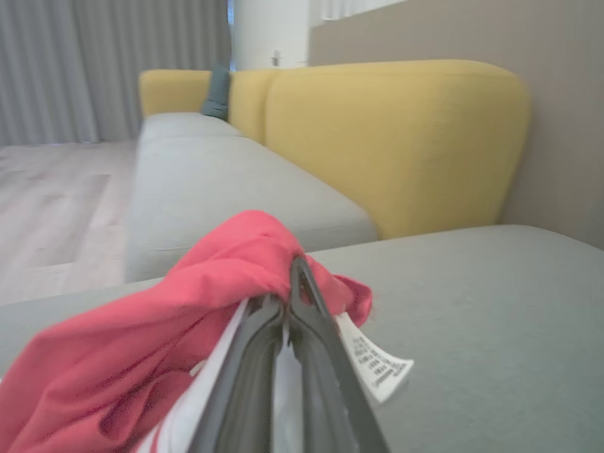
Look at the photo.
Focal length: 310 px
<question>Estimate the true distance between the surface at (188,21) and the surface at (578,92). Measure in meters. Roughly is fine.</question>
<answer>3.49 meters</answer>
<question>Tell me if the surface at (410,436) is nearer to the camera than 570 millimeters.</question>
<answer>Yes</answer>
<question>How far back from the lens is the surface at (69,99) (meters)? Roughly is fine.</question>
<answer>2.86 meters</answer>
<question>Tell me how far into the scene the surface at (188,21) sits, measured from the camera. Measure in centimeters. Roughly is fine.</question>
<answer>309 centimeters</answer>
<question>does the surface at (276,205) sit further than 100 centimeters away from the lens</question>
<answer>No</answer>
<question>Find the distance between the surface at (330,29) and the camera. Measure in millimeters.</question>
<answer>1478 millimeters</answer>
